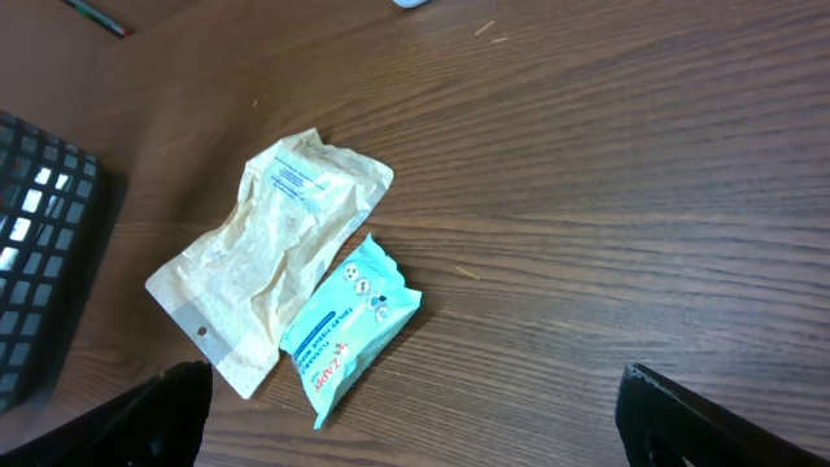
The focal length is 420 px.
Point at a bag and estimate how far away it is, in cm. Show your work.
Pixel: (358, 310)
Opposite edges: (301, 379), (396, 264)
Apparent size = √((396 - 301)² + (379 - 264)²) = 149 px
True size ≈ 10.7 cm
Distance from the camera = focal length · true size / apparent size = 420 · 10.7 / 149 = 30.2 cm
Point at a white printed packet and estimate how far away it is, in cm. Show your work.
Pixel: (231, 289)
Opposite edges: (196, 342), (348, 149)
Apparent size = √((348 - 196)² + (342 - 149)²) = 246 px
True size ≈ 23.1 cm
Distance from the camera = focal length · true size / apparent size = 420 · 23.1 / 246 = 39.4 cm
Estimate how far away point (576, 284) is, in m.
0.256
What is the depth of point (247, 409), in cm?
36.4
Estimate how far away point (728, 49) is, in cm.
25.2
